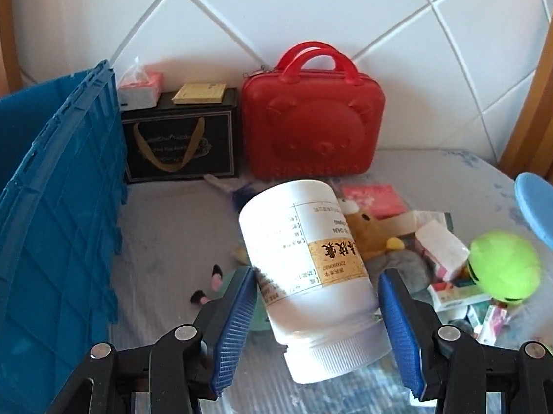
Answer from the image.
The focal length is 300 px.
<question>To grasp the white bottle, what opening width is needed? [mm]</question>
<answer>Around 41 mm.</answer>
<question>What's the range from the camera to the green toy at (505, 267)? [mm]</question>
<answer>Around 368 mm.</answer>
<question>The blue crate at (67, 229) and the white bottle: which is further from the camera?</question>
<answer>The blue crate.</answer>
